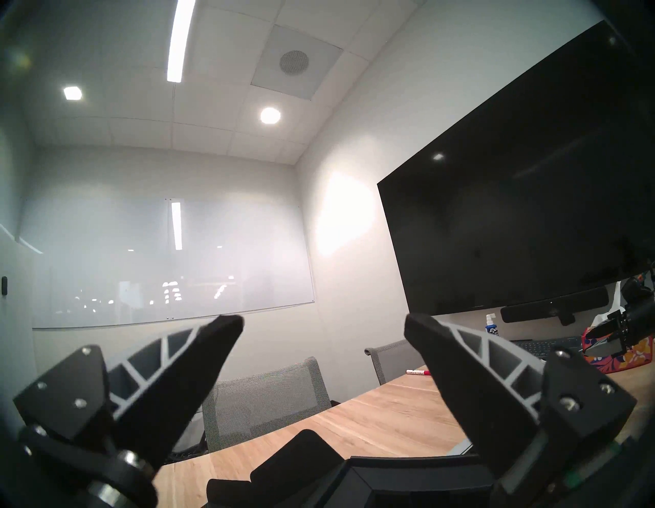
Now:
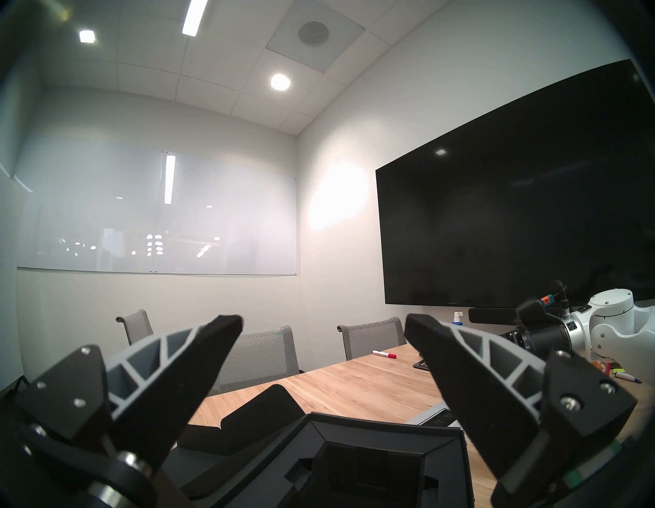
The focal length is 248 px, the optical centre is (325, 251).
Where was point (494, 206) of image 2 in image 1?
[506, 197]
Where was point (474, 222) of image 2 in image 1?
[489, 217]
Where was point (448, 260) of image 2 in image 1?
[469, 262]
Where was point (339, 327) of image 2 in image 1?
[366, 350]
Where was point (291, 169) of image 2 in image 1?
[293, 198]
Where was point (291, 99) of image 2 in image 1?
[283, 131]
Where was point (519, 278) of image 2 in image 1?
[547, 267]
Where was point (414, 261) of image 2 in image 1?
[433, 268]
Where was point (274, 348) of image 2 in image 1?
[301, 382]
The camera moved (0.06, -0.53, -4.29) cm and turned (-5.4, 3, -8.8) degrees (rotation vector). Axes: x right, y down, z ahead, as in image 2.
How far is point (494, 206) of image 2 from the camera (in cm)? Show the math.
Same point in image 1: (506, 197)
Lens distortion: too large to triangulate
Depth by eye ≈ 110.9 cm
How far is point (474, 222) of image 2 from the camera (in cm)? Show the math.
Same point in image 1: (489, 217)
Lens distortion: too large to triangulate
Depth by eye ≈ 118.9 cm
